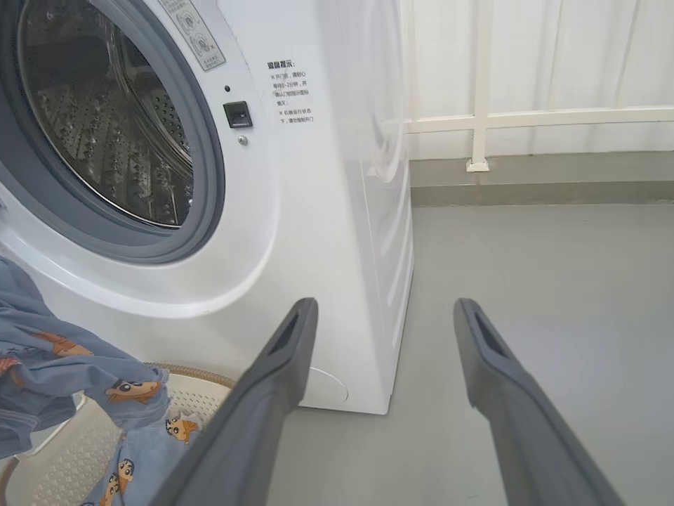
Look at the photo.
Say the depth of the surface at (340,223). Reply in plain English. I'd say 12.6 in.
How far back from the lens is the surface at (439,388)? Reply in plain English. It's about 20.8 in away.
The surface at (232,355) — depth? Reply in plain English. The depth is 19.5 in.
What's the distance to the surface at (556,345) from the camera position? Reply in plain English. Close to 21.5 in.
Tell me the distance between the surface at (623,339) and the surface at (340,223). Reply in plain English. Somewhere around 21.5 in.
What's the depth of the surface at (498,19) in this frame? Reply in plain English. It's roughly 32.4 in from the lens.
